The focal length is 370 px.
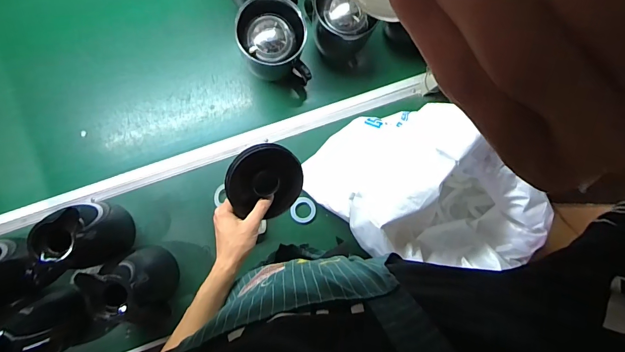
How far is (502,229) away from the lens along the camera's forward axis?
697 mm

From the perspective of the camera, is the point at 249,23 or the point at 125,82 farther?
the point at 125,82

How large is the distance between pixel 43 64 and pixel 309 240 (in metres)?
0.71

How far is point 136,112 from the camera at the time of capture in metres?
0.81

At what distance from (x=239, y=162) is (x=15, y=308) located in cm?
54.0

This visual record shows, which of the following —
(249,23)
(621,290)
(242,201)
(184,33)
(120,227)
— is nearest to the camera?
(621,290)

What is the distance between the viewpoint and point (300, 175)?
0.59 metres

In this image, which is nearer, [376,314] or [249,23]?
[376,314]

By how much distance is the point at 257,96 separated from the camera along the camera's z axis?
2.714ft

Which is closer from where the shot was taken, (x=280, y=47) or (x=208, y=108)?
(x=280, y=47)

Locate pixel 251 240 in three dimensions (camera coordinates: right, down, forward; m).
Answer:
(-0.093, 0.098, 0.556)

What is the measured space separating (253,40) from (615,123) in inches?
25.69

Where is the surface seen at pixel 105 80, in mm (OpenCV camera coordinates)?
(-466, -214, 821)

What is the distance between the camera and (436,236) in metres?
0.78

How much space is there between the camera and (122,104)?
820mm

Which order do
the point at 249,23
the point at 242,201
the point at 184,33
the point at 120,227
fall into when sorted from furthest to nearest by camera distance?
the point at 184,33
the point at 120,227
the point at 249,23
the point at 242,201

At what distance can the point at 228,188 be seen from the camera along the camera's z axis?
55.1 cm

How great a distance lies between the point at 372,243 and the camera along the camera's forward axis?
2.178ft

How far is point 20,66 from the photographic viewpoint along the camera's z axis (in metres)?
0.80

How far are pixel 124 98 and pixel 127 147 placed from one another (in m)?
0.11

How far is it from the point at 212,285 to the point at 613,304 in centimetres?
44.8

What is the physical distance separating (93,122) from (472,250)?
84.5cm

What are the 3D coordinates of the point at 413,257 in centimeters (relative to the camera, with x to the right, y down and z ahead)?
(17.9, 14.5, 65.1)
